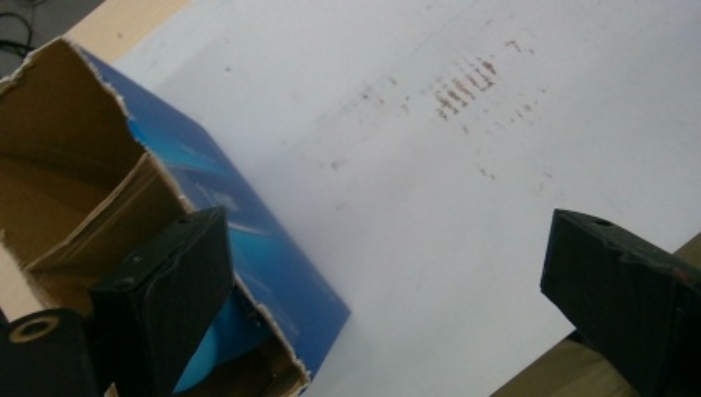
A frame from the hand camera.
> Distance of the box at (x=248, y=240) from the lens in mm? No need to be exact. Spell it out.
Two hundred forty millimetres.
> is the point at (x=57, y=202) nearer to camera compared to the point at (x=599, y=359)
Yes.
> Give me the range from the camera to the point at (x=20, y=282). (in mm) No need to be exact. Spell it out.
Three hundred ninety-seven millimetres.
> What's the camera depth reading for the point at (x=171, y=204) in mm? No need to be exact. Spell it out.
Two hundred fifty-four millimetres.
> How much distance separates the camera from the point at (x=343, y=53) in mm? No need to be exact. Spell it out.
Three hundred sixty-nine millimetres.
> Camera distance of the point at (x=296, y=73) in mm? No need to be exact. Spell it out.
Three hundred seventy-one millimetres.
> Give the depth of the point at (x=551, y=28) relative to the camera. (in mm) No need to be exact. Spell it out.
Three hundred fifty-two millimetres.
